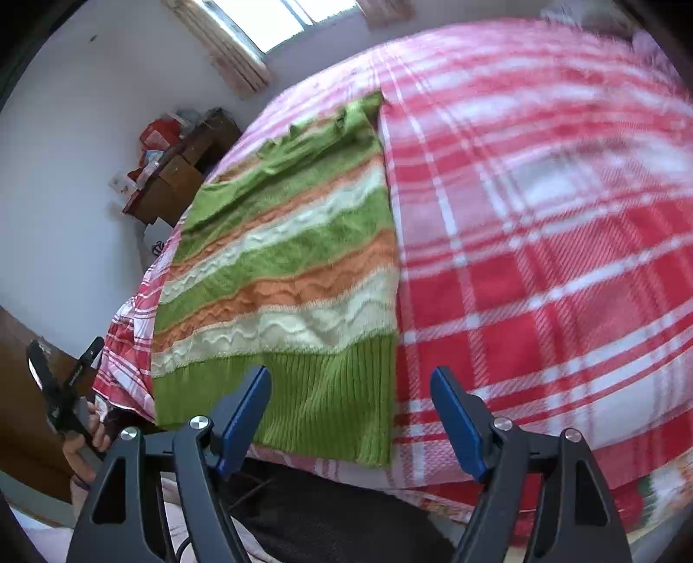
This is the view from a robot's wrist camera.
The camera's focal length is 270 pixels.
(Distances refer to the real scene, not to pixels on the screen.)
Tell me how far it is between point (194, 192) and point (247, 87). 106.9 centimeters.
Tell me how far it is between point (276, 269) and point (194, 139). 217.5 centimeters.
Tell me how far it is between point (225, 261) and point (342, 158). 20.8 centimeters.
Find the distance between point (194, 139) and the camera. 160.4 centimeters.
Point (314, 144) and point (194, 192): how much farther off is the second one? 124.2 centimeters.
